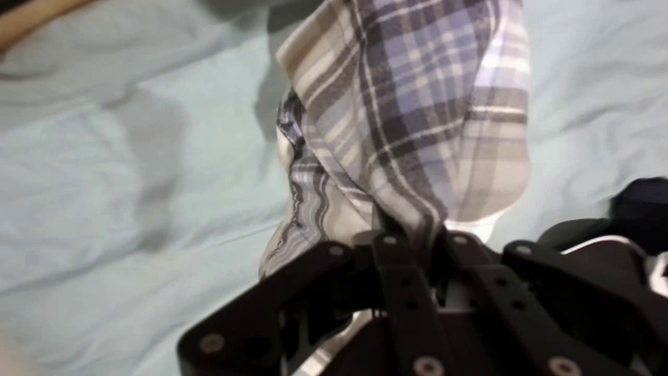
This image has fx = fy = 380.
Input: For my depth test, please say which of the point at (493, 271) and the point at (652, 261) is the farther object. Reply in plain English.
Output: The point at (652, 261) is more distant.
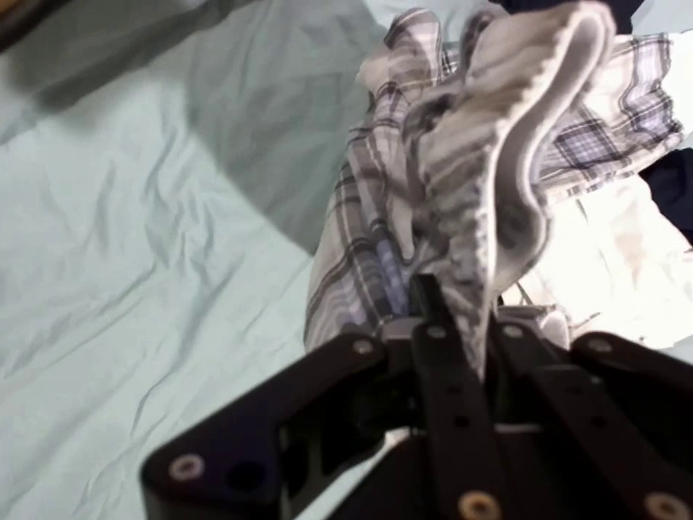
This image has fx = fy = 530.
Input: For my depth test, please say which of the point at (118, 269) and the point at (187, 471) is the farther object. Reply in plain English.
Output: The point at (118, 269) is more distant.
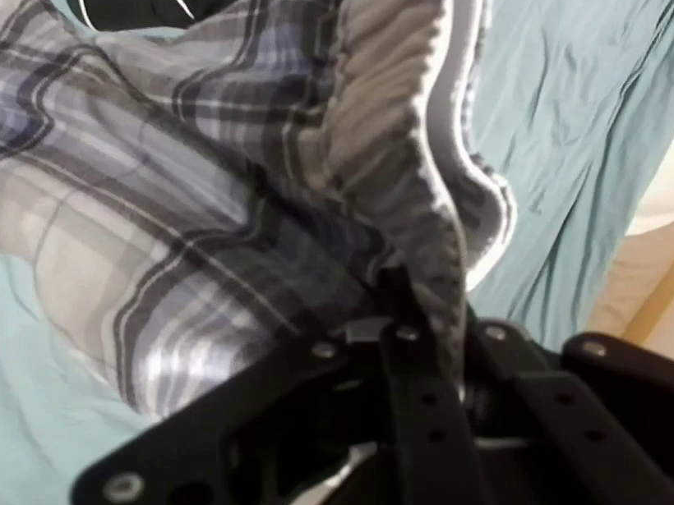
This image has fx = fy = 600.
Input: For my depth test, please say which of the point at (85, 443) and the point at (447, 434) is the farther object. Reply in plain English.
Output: The point at (85, 443) is more distant.
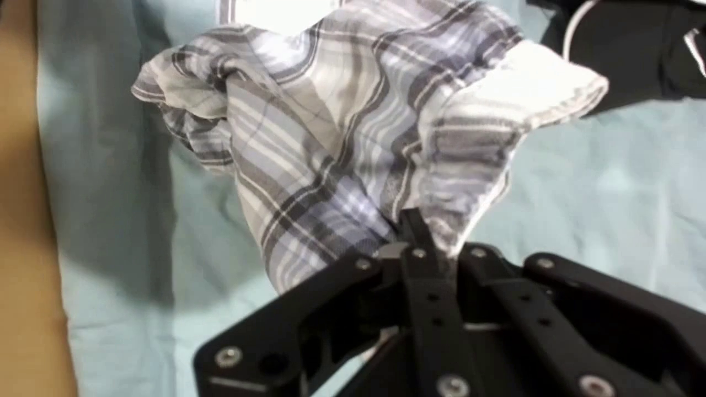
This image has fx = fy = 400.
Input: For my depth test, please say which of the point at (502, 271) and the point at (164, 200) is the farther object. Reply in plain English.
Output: The point at (164, 200) is more distant.
